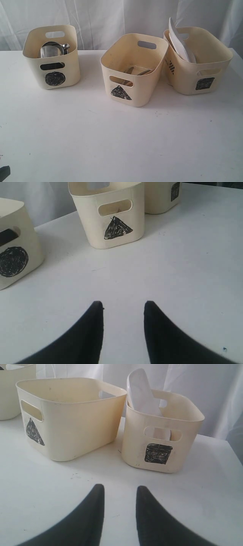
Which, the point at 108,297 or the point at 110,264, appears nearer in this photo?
the point at 108,297

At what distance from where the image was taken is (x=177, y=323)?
0.087 metres

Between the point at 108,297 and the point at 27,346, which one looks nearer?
the point at 27,346

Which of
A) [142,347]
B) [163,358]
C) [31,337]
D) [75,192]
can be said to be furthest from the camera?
[75,192]

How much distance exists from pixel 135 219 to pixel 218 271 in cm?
22.0

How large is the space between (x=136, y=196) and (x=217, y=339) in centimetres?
32.0

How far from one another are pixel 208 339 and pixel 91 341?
0.681 ft

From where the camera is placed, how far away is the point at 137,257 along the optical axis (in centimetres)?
44.0

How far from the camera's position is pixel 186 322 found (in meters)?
0.281

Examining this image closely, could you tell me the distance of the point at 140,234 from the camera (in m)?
0.499

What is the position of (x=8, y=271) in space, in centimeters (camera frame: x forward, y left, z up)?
(41.3, 24.6, -1.4)

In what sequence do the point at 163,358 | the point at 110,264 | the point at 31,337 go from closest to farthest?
the point at 163,358
the point at 31,337
the point at 110,264

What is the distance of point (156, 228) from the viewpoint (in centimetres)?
54.8

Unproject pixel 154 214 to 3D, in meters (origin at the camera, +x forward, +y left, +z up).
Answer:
(0.633, -0.114, 0.170)

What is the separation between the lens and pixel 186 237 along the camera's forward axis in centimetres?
47.8

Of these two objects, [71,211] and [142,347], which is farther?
[71,211]

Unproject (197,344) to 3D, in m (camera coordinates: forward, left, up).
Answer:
(0.075, -0.030, -0.031)

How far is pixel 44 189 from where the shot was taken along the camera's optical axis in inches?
28.06

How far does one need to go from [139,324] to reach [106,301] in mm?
78

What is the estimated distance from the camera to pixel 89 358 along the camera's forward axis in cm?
10.2

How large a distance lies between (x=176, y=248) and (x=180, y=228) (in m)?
0.104

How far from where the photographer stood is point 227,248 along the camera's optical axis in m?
0.413

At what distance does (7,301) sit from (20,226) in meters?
0.159
